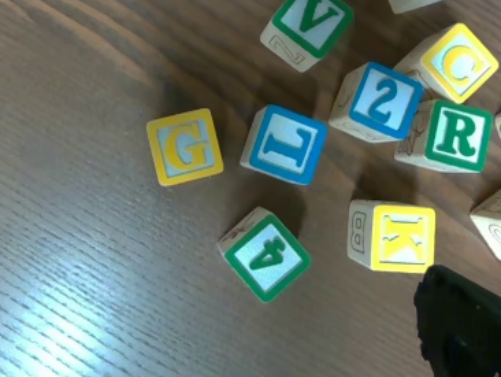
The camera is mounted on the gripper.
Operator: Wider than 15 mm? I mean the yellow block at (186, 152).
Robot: Yes.
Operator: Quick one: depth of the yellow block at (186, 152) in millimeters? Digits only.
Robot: 201
